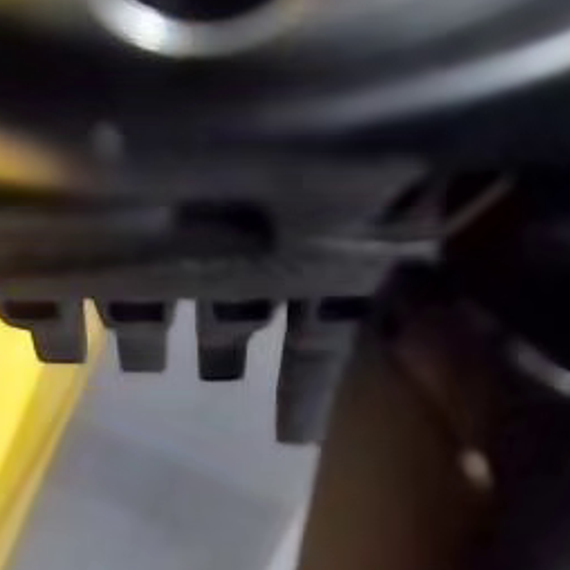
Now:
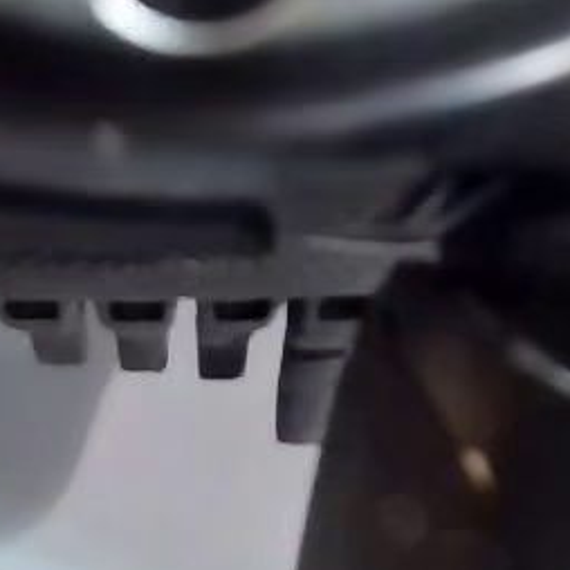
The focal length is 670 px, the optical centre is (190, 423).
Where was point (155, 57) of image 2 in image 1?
moved
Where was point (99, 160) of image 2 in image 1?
on the gripper
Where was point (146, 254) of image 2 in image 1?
on the gripper
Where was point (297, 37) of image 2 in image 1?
moved
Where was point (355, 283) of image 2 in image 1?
on the gripper
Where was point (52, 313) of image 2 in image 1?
on the gripper
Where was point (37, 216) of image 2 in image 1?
on the gripper
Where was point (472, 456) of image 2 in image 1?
on the gripper
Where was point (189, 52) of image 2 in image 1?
moved
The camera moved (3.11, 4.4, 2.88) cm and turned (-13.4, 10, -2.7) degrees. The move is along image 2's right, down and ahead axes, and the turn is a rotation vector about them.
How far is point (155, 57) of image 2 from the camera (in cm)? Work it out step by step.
Match in image 1: it moved, so can't triangulate
Estimated depth ≈ 4.9 cm
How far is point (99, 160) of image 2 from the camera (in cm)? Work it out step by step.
Match in image 1: it moves with the camera, so can't triangulate
Estimated depth ≈ 5.4 cm
